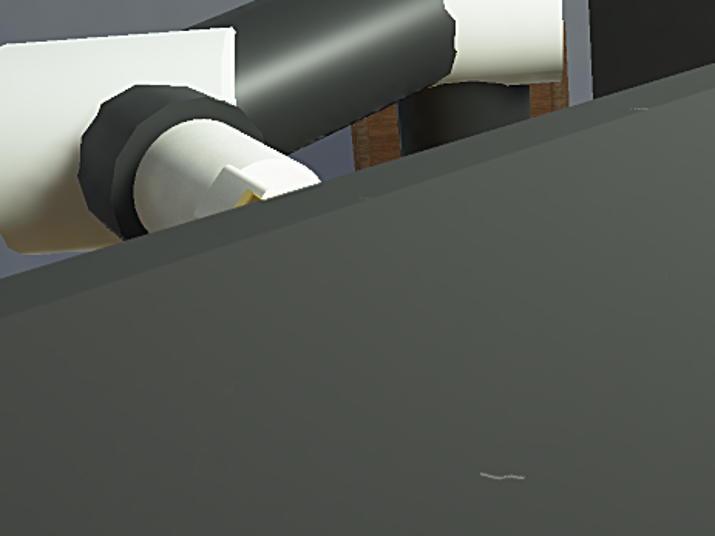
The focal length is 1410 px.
Tell me the distance from the viewpoint to pixel (490, 373).
A. 52 inches
B. 25 inches
C. 12 inches

C

From where the camera stands, is pixel (178, 91) or pixel (408, 136) closer?
A. pixel (178, 91)
B. pixel (408, 136)

A

What's the range from the camera to pixel (70, 133)?
A. 6 inches
B. 53 inches
C. 12 inches
D. 25 inches

D

Between pixel (518, 110) and pixel (88, 184), which is further from where the shot was taken?
A. pixel (88, 184)
B. pixel (518, 110)

B

What's the depth of pixel (73, 51) in this frame?
A. 26 inches
B. 18 inches
C. 37 inches

A

